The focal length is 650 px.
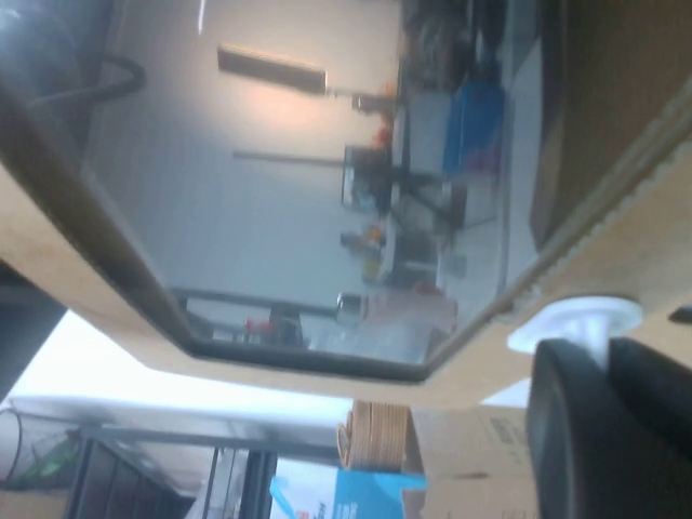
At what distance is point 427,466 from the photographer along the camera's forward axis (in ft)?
1.508

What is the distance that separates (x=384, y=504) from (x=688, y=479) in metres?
1.143

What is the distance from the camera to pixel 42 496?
5.485ft

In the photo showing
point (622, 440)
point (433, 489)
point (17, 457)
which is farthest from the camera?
point (17, 457)

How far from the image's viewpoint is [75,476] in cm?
169.7

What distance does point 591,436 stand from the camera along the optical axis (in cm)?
8.2

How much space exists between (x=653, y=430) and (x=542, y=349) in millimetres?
37

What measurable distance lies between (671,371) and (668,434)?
21mm

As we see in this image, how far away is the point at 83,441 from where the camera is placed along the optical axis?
1.715 meters

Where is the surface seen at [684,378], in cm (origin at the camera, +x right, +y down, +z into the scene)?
(5.1, 1.7, 9.7)

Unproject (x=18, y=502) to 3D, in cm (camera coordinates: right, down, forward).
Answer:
(-79.1, 58.6, 163.6)

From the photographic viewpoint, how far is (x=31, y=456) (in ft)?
5.437

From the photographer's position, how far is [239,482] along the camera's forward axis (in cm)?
183.2

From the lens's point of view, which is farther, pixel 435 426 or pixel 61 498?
pixel 61 498

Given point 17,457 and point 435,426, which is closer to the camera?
point 435,426

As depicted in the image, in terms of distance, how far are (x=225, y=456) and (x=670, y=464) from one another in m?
1.875

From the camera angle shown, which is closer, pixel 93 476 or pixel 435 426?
pixel 435 426

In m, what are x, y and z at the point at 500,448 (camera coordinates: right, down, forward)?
(0.120, 0.134, 0.483)

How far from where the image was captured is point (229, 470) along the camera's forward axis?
183.0 cm

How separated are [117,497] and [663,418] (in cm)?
220.5

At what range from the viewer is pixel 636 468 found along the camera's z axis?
0.234ft

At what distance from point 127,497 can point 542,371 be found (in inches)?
89.01

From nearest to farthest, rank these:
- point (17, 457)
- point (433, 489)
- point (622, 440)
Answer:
point (622, 440)
point (433, 489)
point (17, 457)
